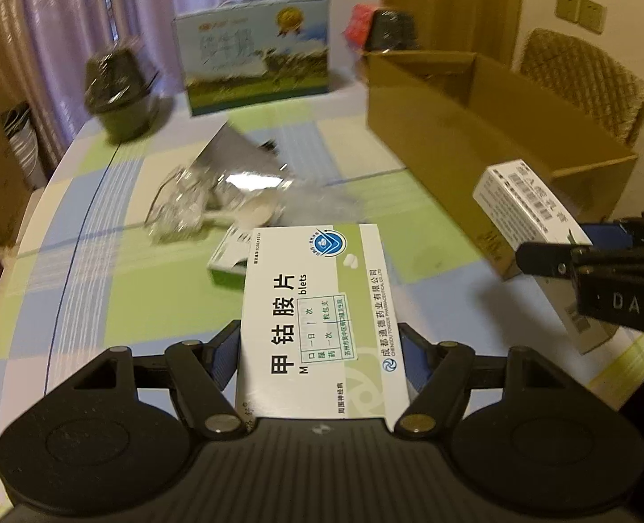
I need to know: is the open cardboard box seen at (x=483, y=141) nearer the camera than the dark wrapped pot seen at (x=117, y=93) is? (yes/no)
Yes.
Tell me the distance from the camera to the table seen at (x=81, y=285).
Roughly 30.6 cm.
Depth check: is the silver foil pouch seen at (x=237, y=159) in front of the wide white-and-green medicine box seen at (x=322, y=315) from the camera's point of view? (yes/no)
No.
